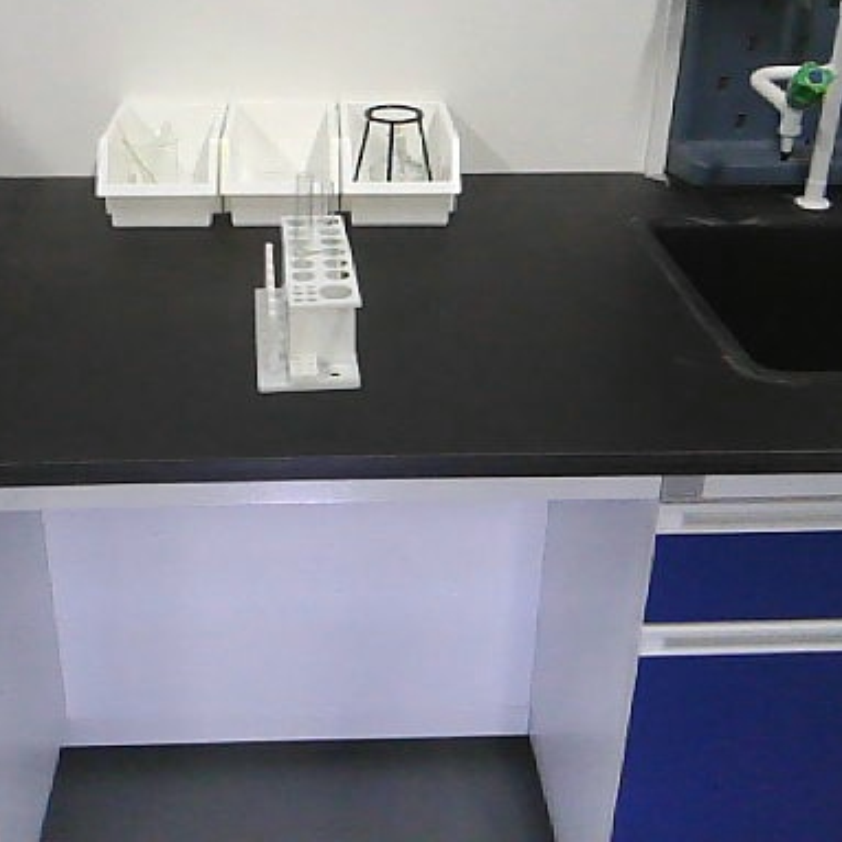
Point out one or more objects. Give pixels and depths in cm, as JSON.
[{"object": "clear glass test tube front", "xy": [304, 216], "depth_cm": 117.2}, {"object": "clear flask in right bin", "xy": [407, 161], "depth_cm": 152.7}, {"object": "white gooseneck lab faucet", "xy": [801, 84], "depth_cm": 123.5}, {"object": "black wire tripod stand", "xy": [370, 117], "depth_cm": 154.8}, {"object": "white test tube rack", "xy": [304, 335], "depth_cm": 106.9}]
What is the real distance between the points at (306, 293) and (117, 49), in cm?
67.3
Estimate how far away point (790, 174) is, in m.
1.508
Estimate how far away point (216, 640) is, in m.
1.506
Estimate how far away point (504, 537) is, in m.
1.437
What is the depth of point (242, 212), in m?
1.408
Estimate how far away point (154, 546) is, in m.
1.438
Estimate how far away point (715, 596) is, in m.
1.061
